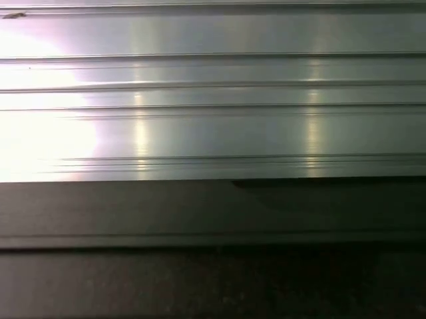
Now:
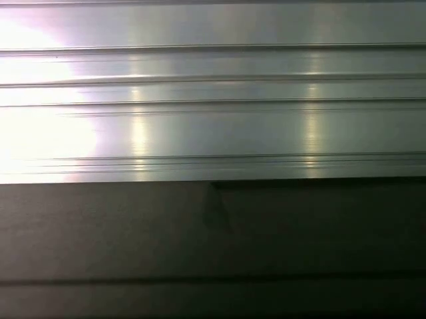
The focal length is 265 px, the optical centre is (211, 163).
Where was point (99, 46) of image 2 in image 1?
[102, 53]
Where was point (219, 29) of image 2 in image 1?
[223, 36]
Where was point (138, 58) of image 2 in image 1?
[141, 66]
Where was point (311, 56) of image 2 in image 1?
[312, 63]
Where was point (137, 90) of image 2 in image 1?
[140, 95]
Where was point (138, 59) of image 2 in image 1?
[142, 66]
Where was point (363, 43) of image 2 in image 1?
[364, 50]
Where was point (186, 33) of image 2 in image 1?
[190, 40]
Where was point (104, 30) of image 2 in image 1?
[107, 36]
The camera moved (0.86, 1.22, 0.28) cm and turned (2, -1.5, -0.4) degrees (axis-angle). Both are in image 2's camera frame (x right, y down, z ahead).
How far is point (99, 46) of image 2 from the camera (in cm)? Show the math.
Match in image 1: (102, 53)
Lens distortion: small
With the camera's turn undone = (102, 53) rotated by (-2, 1.5, 0.4) degrees = (112, 64)
Parallax in y = 64 - 46 = 18 px
Pixels from centre = 64 - 163 = -99 px
Depth = (focal length * move down - pixels from centre * move ahead) / parallax = (265 * 1.22 - (-99) * 0.28) / 18 = (323.3 - (-27.72)) / 18 = 351.02 / 18 = 19.5 cm
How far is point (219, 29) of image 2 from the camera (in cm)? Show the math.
Match in image 1: (223, 36)
Lens distortion: small
With the camera's turn undone = (223, 36) rotated by (-2, 1.5, 0.4) degrees = (231, 47)
Parallax in y = 47 - 29 = 18 px
Pixels from centre = 47 - 163 = -116 px
Depth = (focal length * move down - pixels from centre * move ahead) / parallax = (265 * 1.22 - (-116) * 0.28) / 18 = (323.3 - (-32.48)) / 18 = 355.78 / 18 = 19.8 cm
